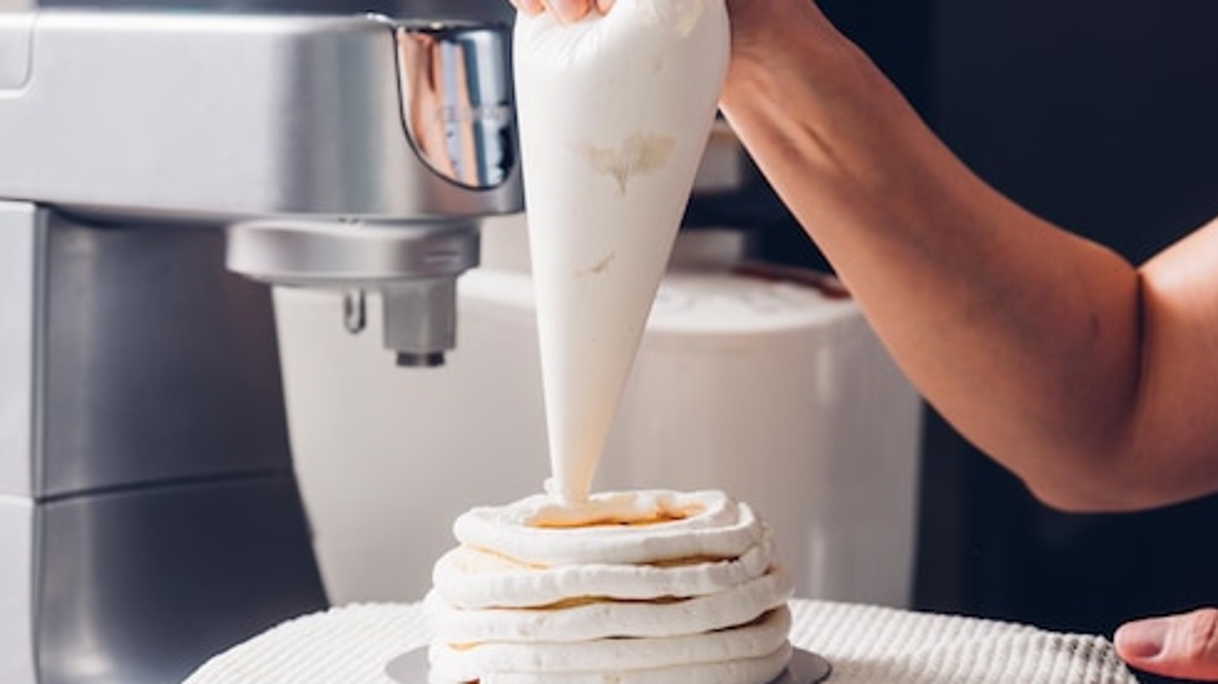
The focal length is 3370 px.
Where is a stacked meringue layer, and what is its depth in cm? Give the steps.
Pixel: (610, 600)
Edges: (428, 610), (791, 593)
Span in the image = sqrt((791 - 428)**2 + (610 - 593)**2) = 363 px
True span ~ 11.5 cm
Depth = focal length * true span / span in the image = 3370 * 11.5 / 363 = 106.8 cm
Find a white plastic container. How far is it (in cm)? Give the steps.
Pixel: (672, 426)
Edges: (289, 416), (915, 431)
Span in the image = sqrt((915 - 289)**2 + (431 - 416)**2) = 626 px
True span ~ 31.0 cm
Depth = focal length * true span / span in the image = 3370 * 31.0 / 626 = 166.9 cm
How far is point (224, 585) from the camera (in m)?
1.414
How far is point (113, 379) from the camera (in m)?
1.358
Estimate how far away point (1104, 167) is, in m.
2.074
